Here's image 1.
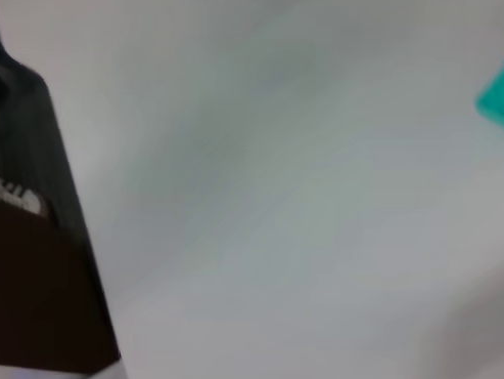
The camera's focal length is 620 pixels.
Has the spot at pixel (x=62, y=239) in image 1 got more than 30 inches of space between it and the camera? yep
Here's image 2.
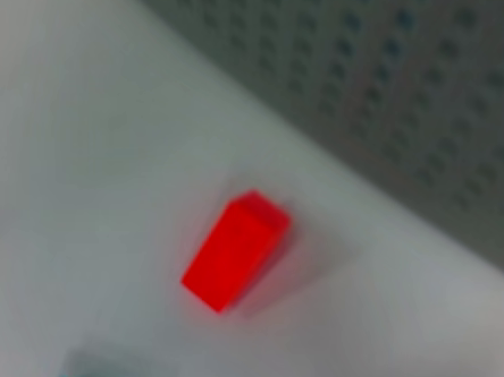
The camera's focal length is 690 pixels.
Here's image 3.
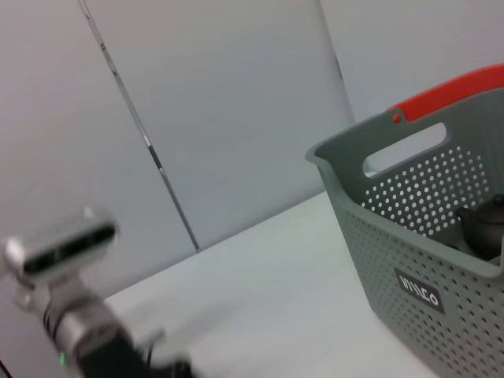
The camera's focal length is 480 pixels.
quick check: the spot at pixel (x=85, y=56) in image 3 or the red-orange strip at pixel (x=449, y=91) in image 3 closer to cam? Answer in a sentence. Between the spot at pixel (x=85, y=56) in image 3 and the red-orange strip at pixel (x=449, y=91) in image 3, the one closer to the camera is the red-orange strip at pixel (x=449, y=91) in image 3.
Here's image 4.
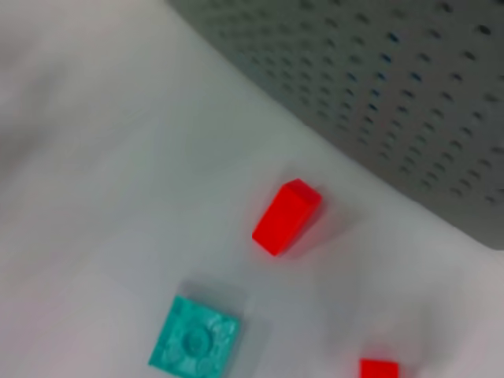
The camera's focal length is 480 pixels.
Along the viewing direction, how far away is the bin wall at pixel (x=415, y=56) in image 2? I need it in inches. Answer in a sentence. The camera sees the bin wall at pixel (x=415, y=56) in image 2 at a depth of 5.1 inches.
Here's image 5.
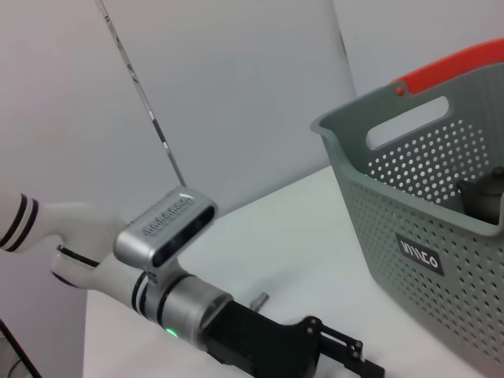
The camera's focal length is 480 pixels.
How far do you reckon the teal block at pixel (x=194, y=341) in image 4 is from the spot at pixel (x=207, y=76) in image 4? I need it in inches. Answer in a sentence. In the real scene, the teal block at pixel (x=194, y=341) in image 4 and the spot at pixel (x=207, y=76) in image 4 are separated by 5.4 inches, point to point.
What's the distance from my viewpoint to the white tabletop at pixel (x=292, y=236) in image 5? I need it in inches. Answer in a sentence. The white tabletop at pixel (x=292, y=236) in image 5 appears at a camera distance of 27.9 inches.
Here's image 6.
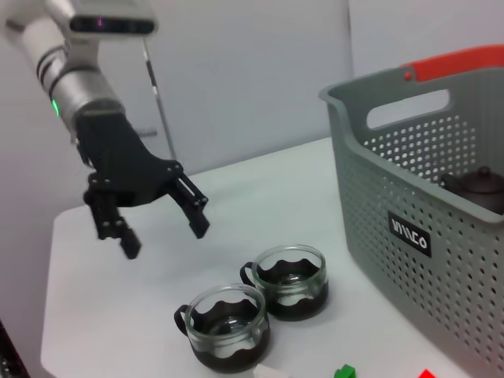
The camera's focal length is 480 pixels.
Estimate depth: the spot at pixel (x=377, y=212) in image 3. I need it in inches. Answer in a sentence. The spot at pixel (x=377, y=212) in image 3 appears at a camera distance of 21.6 inches.
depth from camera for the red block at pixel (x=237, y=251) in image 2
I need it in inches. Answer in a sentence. The distance between the lens and the red block at pixel (x=237, y=251) in image 2 is 7.8 inches.
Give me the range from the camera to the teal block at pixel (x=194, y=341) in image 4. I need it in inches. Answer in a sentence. The teal block at pixel (x=194, y=341) in image 4 appears at a camera distance of 8.6 inches.
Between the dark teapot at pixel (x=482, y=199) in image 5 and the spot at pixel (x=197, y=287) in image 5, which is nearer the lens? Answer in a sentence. Weighing the spot at pixel (x=197, y=287) in image 5 against the dark teapot at pixel (x=482, y=199) in image 5 for camera distance, the nearer is the spot at pixel (x=197, y=287) in image 5.
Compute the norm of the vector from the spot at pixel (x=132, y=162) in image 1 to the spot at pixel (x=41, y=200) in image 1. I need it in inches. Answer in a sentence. The straight-line distance between the spot at pixel (x=132, y=162) in image 1 and the spot at pixel (x=41, y=200) in image 1 is 42.8 inches.
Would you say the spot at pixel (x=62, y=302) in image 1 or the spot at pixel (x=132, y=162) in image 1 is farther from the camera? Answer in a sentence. Of the spot at pixel (x=62, y=302) in image 1 and the spot at pixel (x=132, y=162) in image 1, the camera is farther from the spot at pixel (x=62, y=302) in image 1.
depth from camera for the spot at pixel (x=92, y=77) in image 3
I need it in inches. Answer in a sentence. The spot at pixel (x=92, y=77) in image 3 has a depth from the camera of 29.7 inches.
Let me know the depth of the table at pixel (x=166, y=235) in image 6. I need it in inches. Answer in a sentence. The estimated depth of the table at pixel (x=166, y=235) in image 6 from the camera is 26.7 inches.
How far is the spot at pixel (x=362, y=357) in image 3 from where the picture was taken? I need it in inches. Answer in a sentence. In camera coordinates, the spot at pixel (x=362, y=357) in image 3 has a depth of 18.6 inches.
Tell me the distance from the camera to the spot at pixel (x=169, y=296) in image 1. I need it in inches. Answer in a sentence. The spot at pixel (x=169, y=296) in image 1 sits 11.1 inches from the camera.
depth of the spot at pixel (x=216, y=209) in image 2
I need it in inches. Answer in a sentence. The range from the camera to the spot at pixel (x=216, y=209) in image 2 is 8.5 inches.
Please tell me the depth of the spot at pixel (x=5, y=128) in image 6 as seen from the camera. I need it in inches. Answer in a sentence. The depth of the spot at pixel (x=5, y=128) in image 6 is 30.3 inches.
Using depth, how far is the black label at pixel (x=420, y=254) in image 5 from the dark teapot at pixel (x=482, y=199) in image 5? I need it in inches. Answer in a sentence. The direct distance between the black label at pixel (x=420, y=254) in image 5 and the dark teapot at pixel (x=482, y=199) in image 5 works out to 8.3 inches.
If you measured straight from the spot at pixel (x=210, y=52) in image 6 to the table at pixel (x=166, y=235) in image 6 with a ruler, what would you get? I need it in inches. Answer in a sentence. Measured in 3D, the distance from the spot at pixel (x=210, y=52) in image 6 to the table at pixel (x=166, y=235) in image 6 is 12.9 inches.
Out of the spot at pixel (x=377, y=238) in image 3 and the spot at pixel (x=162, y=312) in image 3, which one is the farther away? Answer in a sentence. Between the spot at pixel (x=162, y=312) in image 3 and the spot at pixel (x=377, y=238) in image 3, the one that lies farther from the camera is the spot at pixel (x=162, y=312) in image 3.
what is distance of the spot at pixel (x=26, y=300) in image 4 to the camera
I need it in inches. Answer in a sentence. The image puts the spot at pixel (x=26, y=300) in image 4 at a depth of 9.4 inches.
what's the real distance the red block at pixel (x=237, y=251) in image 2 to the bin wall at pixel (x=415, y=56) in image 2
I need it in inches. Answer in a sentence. Going straight from the red block at pixel (x=237, y=251) in image 2 to the bin wall at pixel (x=415, y=56) in image 2 covers 3.4 inches.
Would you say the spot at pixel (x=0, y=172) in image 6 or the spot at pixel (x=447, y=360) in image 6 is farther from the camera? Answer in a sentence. Between the spot at pixel (x=0, y=172) in image 6 and the spot at pixel (x=447, y=360) in image 6, the one lying at greater depth is the spot at pixel (x=0, y=172) in image 6.
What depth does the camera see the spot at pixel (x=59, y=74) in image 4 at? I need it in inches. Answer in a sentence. The spot at pixel (x=59, y=74) in image 4 sits 10.7 inches from the camera.
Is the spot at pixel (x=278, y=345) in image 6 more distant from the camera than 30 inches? nope
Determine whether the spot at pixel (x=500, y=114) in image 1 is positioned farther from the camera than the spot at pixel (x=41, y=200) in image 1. nope
